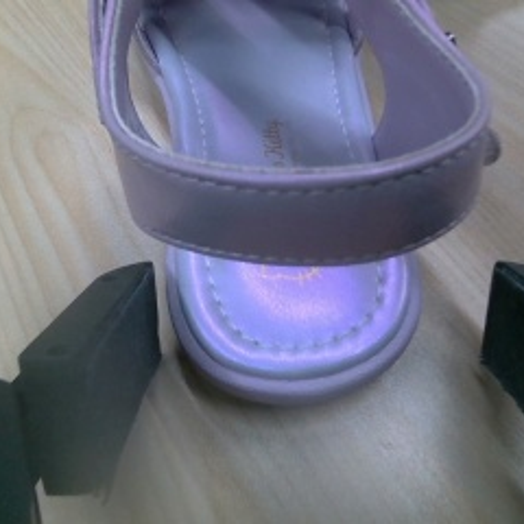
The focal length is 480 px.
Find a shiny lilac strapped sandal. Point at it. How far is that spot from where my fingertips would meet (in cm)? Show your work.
Where the fingertips would meet: pixel (316, 289), depth ~ 11.2 cm
Shiny lilac strapped sandal: pixel (293, 197), depth ~ 5.8 cm
Ahead = object depth - fingertip depth = 5.8 - 11.2 = -5.4 cm
Right of the fingertips ~ -0.7 cm
Down from the fingertips ~ -1.4 cm
Distance = sqrt(ahead**2 + right**2 + down**2) = sqrt((-5.4)**2 + (-0.7)**2 + (-1.4)**2) = 5.6 cm
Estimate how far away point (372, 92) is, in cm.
14.8
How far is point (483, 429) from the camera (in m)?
0.099
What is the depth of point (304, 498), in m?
0.093
